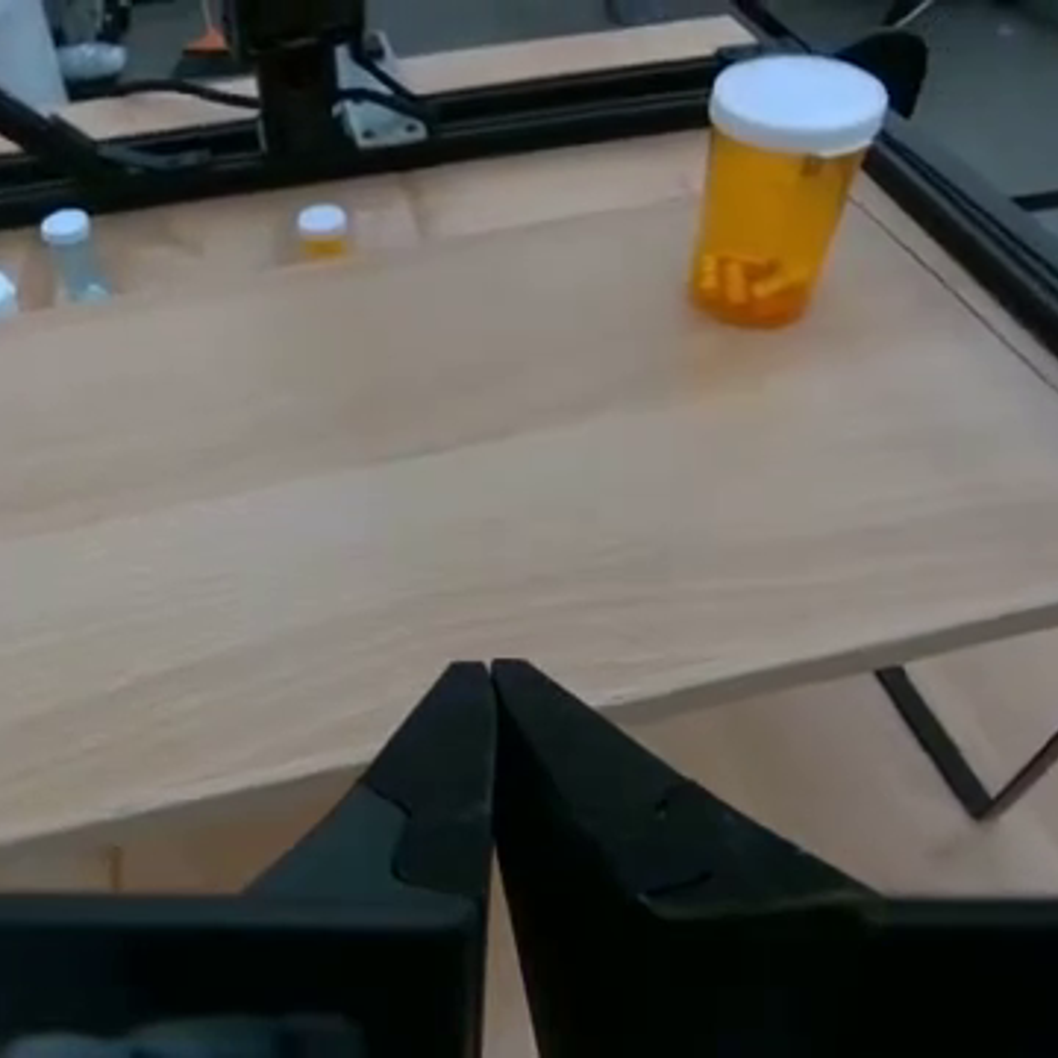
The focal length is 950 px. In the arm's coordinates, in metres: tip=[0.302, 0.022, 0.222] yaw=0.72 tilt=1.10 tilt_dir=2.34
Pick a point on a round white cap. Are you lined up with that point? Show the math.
Round white cap: at (794, 104)
Going straight down, the gripper lands at: (491, 954)
Gap right in the picture: about 0.094 m
Gap up in the picture: about 0.189 m
Picture right, in the arm's axes = (cos(yaw), sin(yaw)) = (cos(0.72), sin(0.72)) = (0.752, 0.659)
Picture up, in the arm's axes = (-sin(yaw), cos(yaw)) = (-0.659, 0.752)
Move = gap right * picture right + gap up * picture up = 0.094 * (0.752, 0.659) + 0.189 * (-0.659, 0.752) = (-0.054, 0.204) m
New position = tip + move = (0.302, 0.022) + (-0.054, 0.204) = (0.248, 0.226) m
Distance to move = sqrt((-0.054)^2 + 0.204^2) = 0.211 m
Lined up (within 0.02 m)? 0.211 >= 0.02, so no
